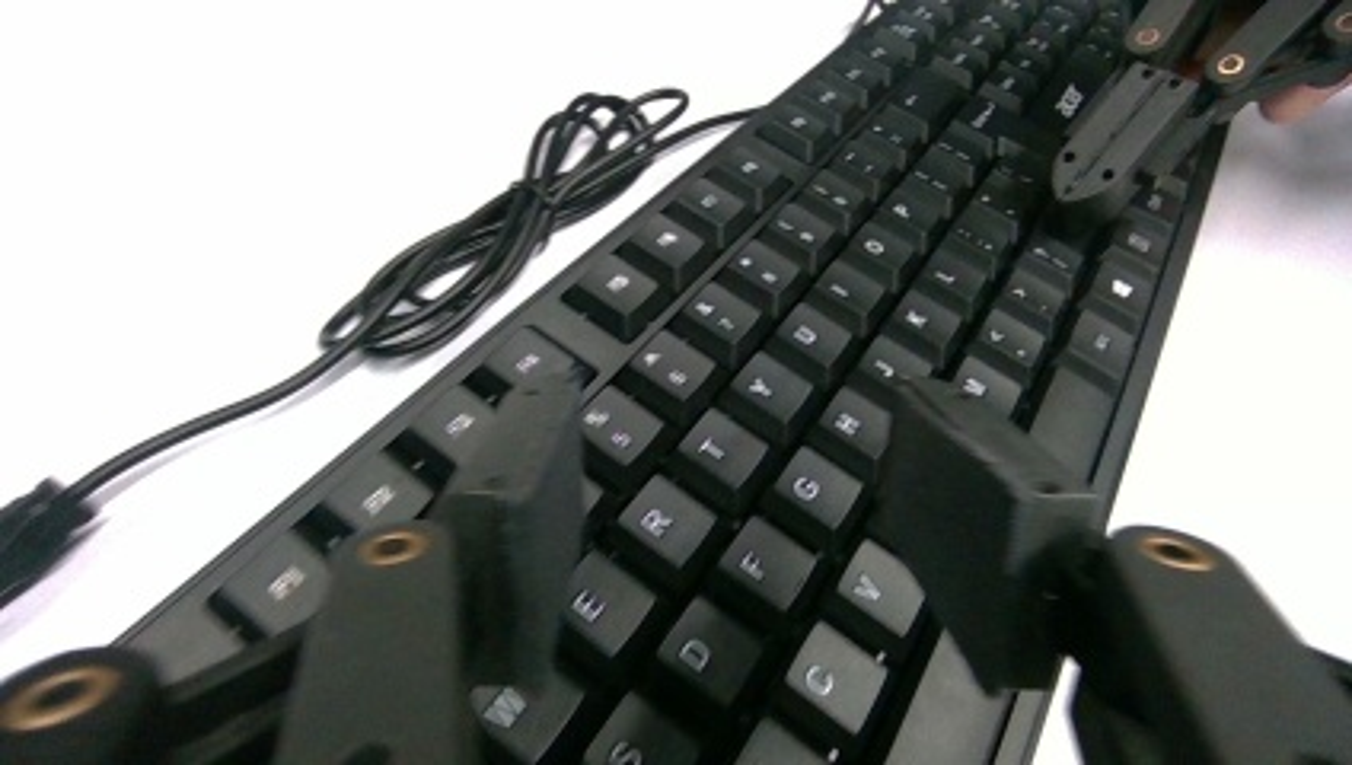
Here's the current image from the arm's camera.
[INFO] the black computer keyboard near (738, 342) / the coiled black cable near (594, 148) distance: 9.0 centimetres
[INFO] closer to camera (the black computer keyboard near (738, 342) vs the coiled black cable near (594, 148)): the black computer keyboard
